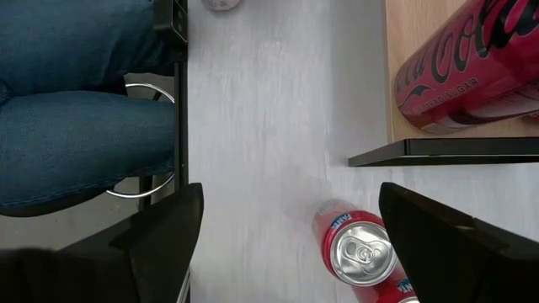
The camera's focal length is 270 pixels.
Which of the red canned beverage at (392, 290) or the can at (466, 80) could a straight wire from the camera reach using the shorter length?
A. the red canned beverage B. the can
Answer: B
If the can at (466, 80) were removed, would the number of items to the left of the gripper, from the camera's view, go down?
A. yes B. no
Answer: B
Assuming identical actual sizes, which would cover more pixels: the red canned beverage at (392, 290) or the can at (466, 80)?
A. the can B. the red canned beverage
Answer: A
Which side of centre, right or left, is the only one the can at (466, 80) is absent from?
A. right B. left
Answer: B
